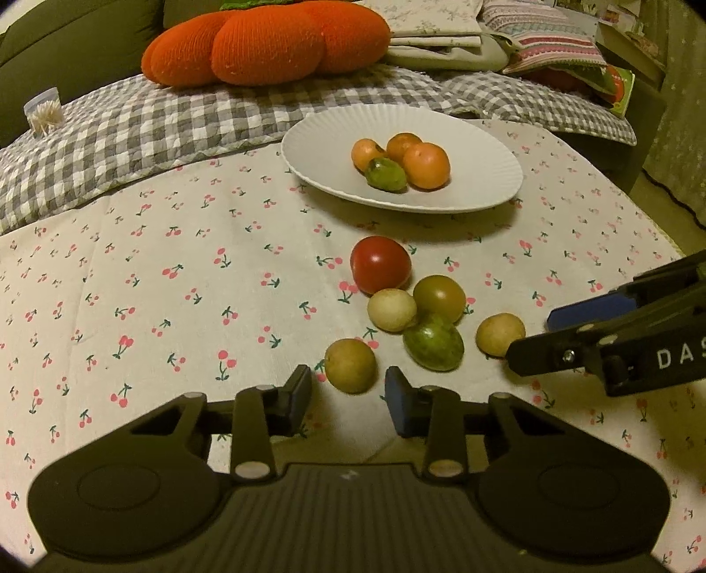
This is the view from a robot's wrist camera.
(1) Estimate the distance between the camera and the spot at (554, 350). (Unit: millimetres)
Solution: 124 millimeters
(2) Estimate the distance between the camera and the spot at (370, 305). (Unit: millimetres)
Solution: 185 millimeters
(3) Estimate the distance between the camera and the spot at (565, 258). (Unit: millimetres)
Solution: 232 millimeters
(4) Estimate the distance between the camera and the spot at (518, 225). (Unit: millimetres)
Solution: 256 millimeters
(5) Estimate the distance between the camera and the spot at (134, 193). (Unit: millimetres)
Solution: 280 millimeters
